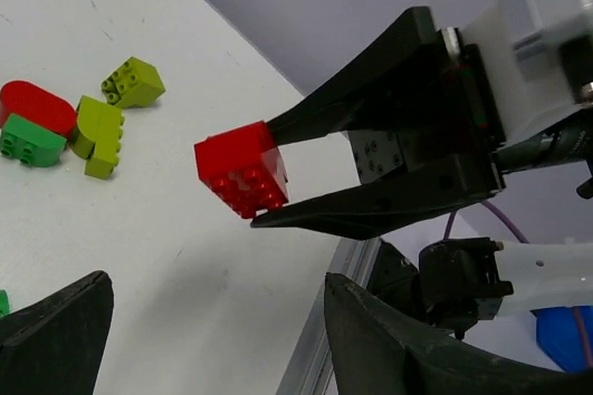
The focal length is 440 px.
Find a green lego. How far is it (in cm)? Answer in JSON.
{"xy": [28, 142], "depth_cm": 35.6}
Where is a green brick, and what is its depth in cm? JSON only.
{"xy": [134, 84], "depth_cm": 43.3}
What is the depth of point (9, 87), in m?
0.37
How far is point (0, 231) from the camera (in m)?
0.35
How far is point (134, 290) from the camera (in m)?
0.39
